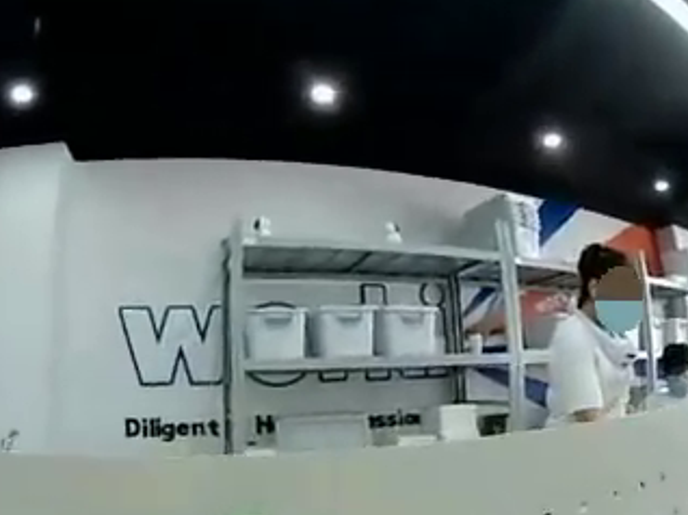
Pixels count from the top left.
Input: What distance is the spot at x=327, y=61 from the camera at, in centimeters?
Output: It's about 260.0cm away.
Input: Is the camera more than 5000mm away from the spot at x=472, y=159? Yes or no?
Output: No
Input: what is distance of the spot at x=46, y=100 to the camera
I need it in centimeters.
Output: I'd estimate 233.5cm.
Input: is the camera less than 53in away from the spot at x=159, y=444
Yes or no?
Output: No
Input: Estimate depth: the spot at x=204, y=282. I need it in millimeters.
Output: The depth is 2561mm.
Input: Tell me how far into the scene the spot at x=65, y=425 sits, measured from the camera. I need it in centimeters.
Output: The camera is 204.9cm from the spot at x=65, y=425.
